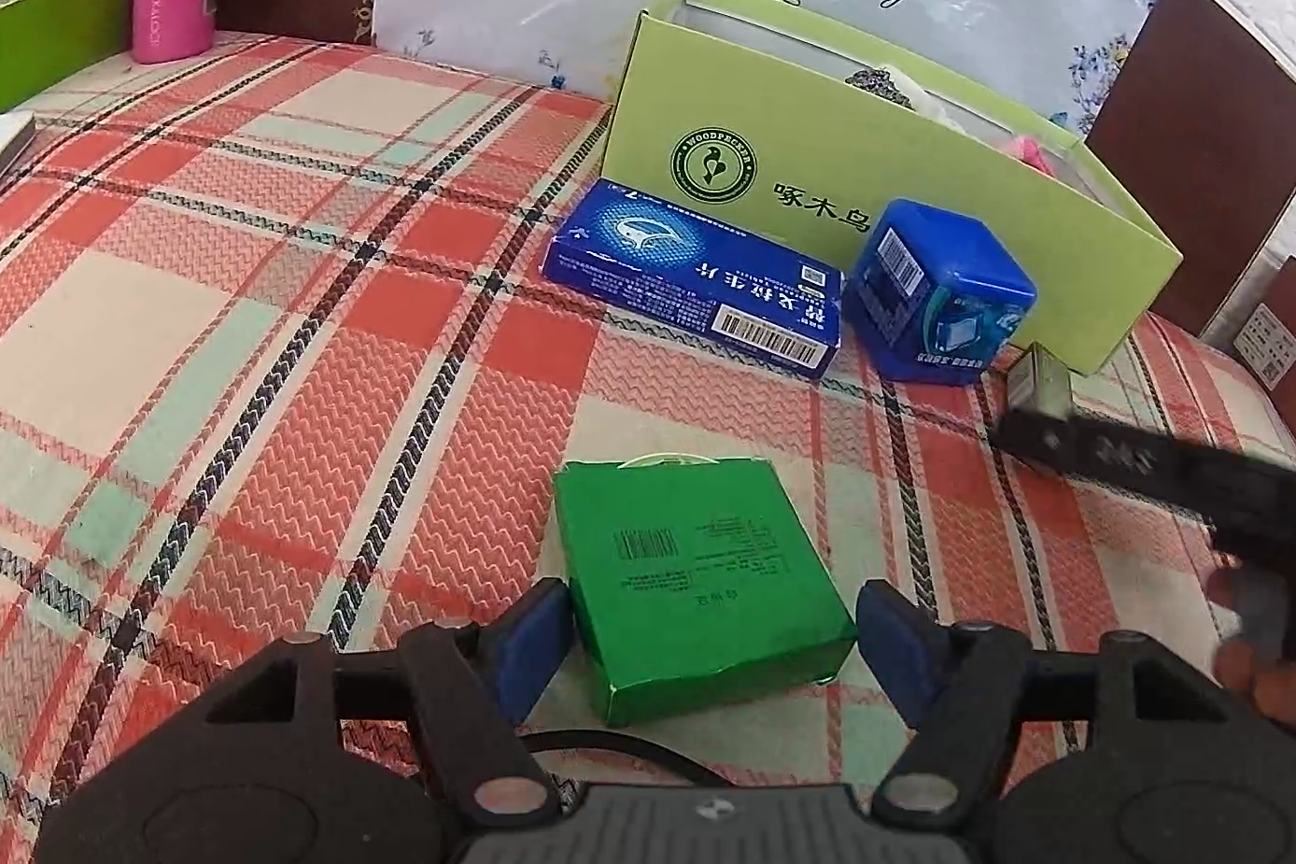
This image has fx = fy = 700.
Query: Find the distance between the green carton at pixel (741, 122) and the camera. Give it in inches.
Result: 10
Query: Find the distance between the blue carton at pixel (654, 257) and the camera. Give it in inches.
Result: 10
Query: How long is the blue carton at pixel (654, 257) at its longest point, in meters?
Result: 0.11
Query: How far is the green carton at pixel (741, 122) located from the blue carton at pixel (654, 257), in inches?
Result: 3
